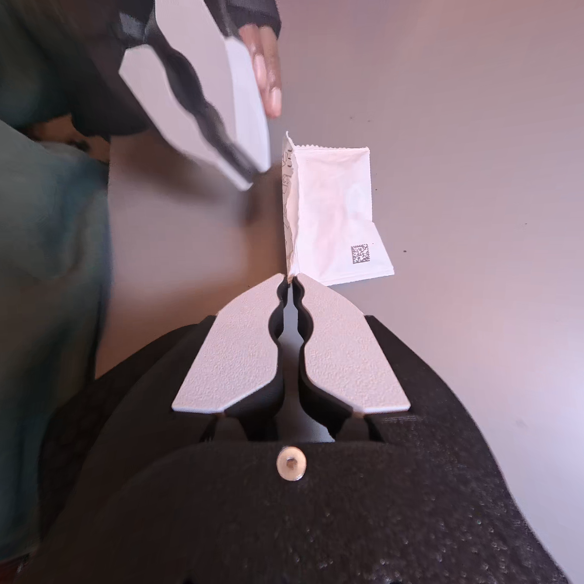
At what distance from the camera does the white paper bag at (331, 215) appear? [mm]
161 mm from the camera.
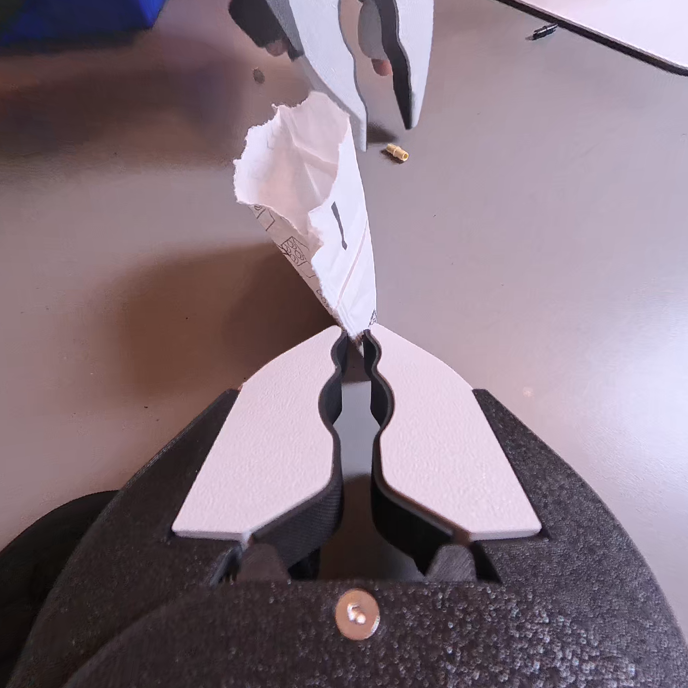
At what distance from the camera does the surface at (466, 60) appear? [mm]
259 mm from the camera.
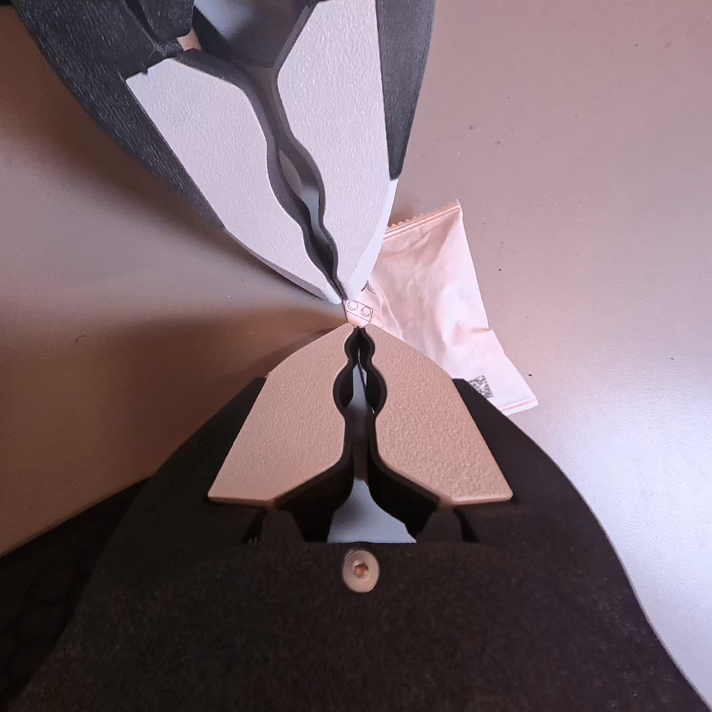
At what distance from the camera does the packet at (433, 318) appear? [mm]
132 mm from the camera.
